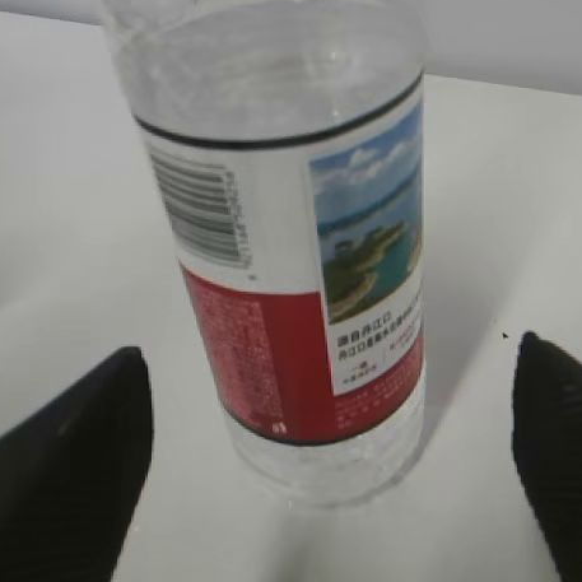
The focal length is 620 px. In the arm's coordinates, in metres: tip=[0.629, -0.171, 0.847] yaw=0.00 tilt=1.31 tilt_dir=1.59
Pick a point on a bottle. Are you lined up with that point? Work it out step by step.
Bottle: at (299, 243)
Where the gripper would land if lowered vertically: (344, 580)
Error right in the image ≈ -0.005 m
Error up in the image ≈ 0.021 m
Image right, in the arm's axes = (cos(yaw), sin(yaw)) = (cos(0.00), sin(0.00)) = (1.000, 0.000)
Image up, in the arm's axes = (-sin(yaw), cos(yaw)) = (0.000, 1.000)
Move = error right × image right + error up × image up = -0.005 × (1.000, 0.000) + 0.021 × (0.000, 1.000) = (-0.005, 0.021) m
Target = tip + move = (0.629, -0.171) + (-0.005, 0.021) = (0.624, -0.150) m
Distance to move = √((-0.005)² + 0.021²) = 0.022 m
Lined up (within 0.02 m)? 0.022 ≥ 0.02, so no
